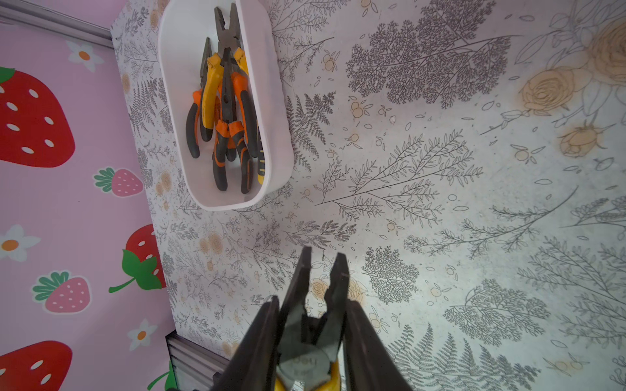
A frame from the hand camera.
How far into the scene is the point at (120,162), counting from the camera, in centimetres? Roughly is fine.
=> around 55 cm
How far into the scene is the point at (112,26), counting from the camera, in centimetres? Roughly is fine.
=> around 51 cm
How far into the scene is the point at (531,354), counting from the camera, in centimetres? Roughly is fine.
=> around 19 cm
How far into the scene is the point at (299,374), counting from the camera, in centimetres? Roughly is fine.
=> around 9 cm
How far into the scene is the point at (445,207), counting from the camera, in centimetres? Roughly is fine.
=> around 21 cm
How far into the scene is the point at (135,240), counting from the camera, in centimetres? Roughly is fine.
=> around 57 cm
